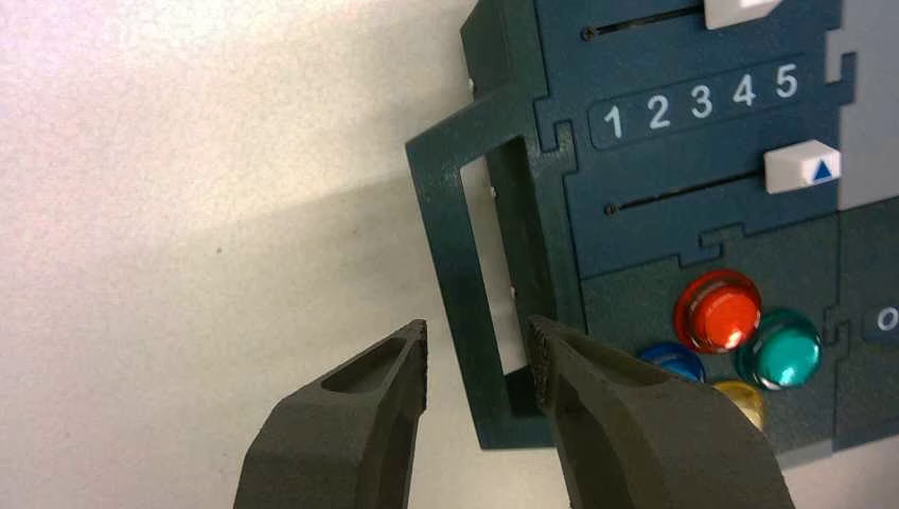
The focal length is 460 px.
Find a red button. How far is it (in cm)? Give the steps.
Position in the image: (719, 302)
Endpoints: (675, 311), (759, 311)
Size in pixels = 759 − 675 = 84 px
Real size ≈ 2.8 cm
Distance from the camera = focal length × real size / size in pixels = 460 × 2.8 / 84 = 15.3 cm
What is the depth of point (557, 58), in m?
0.137
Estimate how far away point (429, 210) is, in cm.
14.4
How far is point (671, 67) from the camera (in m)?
0.142
